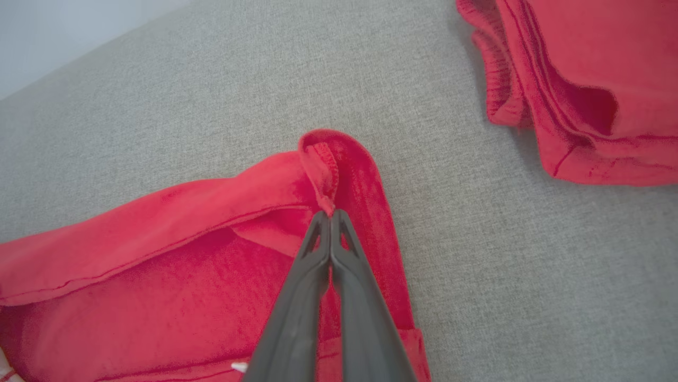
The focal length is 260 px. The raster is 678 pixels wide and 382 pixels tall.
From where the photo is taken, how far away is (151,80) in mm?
225

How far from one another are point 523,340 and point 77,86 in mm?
432

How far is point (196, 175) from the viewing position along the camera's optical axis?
0.591ft

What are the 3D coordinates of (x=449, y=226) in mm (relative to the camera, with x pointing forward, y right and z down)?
(140, 60, 8)

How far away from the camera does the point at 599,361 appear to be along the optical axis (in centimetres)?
11.6

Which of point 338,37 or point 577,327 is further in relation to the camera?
point 338,37

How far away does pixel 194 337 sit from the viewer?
0.505 feet

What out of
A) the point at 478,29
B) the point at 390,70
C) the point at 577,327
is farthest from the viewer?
the point at 390,70

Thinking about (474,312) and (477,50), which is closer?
(474,312)

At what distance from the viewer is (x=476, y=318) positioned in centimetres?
12.9

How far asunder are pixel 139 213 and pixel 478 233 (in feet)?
0.694

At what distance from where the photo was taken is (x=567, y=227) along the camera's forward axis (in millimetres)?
129

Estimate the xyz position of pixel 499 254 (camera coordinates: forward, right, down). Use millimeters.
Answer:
(132, 83, 22)

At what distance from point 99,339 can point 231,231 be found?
119 mm

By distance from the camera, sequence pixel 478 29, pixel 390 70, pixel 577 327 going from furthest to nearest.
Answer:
pixel 390 70 → pixel 478 29 → pixel 577 327

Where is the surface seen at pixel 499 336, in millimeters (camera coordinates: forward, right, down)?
(126, 80, 62)

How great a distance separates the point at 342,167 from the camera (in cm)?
14.9

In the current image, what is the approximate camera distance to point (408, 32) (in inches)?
7.04

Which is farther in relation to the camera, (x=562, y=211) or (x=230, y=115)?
(x=230, y=115)

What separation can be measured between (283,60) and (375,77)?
0.245 ft

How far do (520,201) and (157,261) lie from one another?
0.221m

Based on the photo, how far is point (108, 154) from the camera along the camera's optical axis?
0.678 ft

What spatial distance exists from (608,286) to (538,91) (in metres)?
0.100
